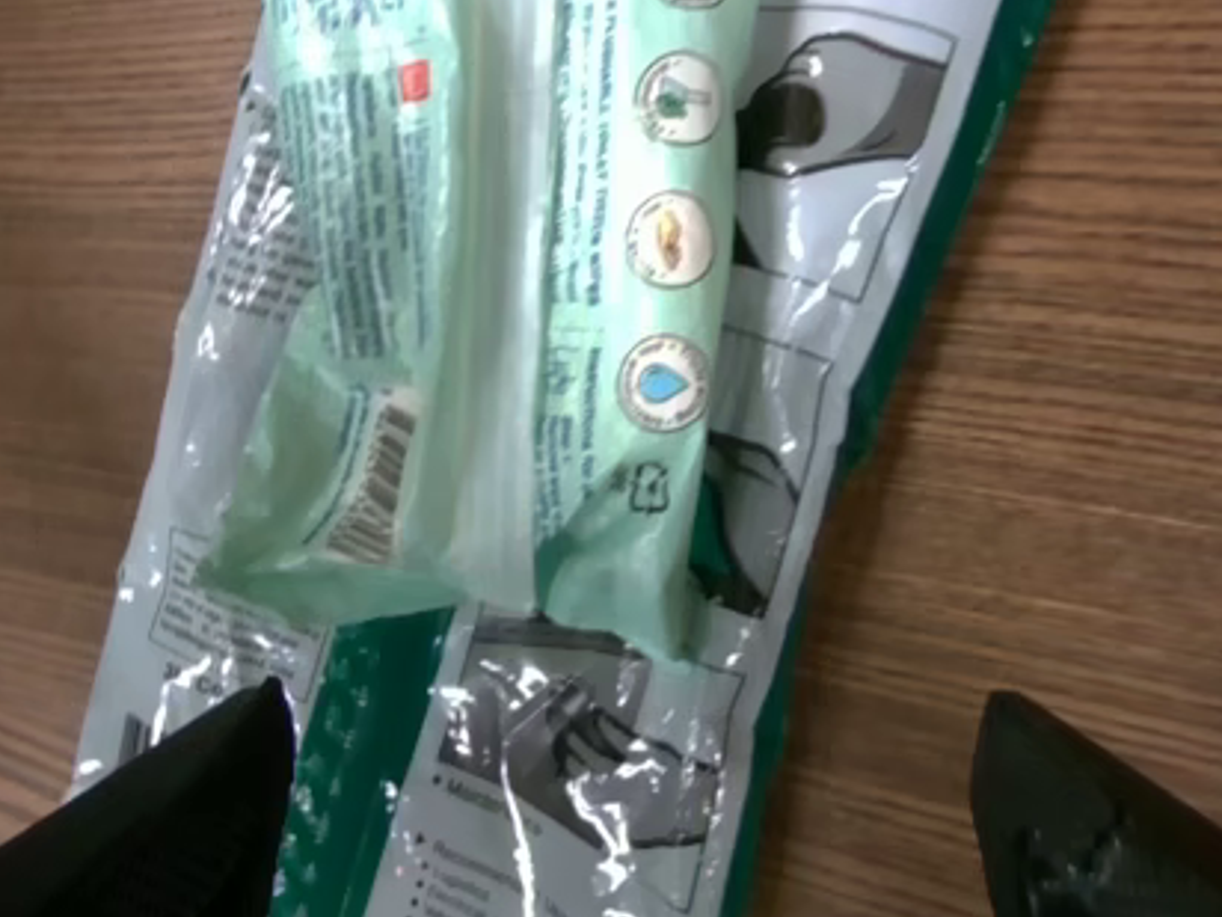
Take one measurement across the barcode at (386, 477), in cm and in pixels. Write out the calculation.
Real span ≈ 2.4 cm
Opposite edges: (352, 559), (415, 411)
Span in pixels = sqrt((415 - 352)^2 + (559 - 411)^2) = 161 px
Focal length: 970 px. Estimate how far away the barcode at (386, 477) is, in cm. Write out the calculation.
Distance = focal length * real span / span in pixels = 970 * 2.4 / 161 = 14.5 cm
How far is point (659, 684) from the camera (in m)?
0.146
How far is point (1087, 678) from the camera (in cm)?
13.7
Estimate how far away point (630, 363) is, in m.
0.128
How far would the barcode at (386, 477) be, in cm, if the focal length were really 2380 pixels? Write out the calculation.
Distance = focal length * real span / span in pixels = 2380 * 2.4 / 161 = 35.5 cm
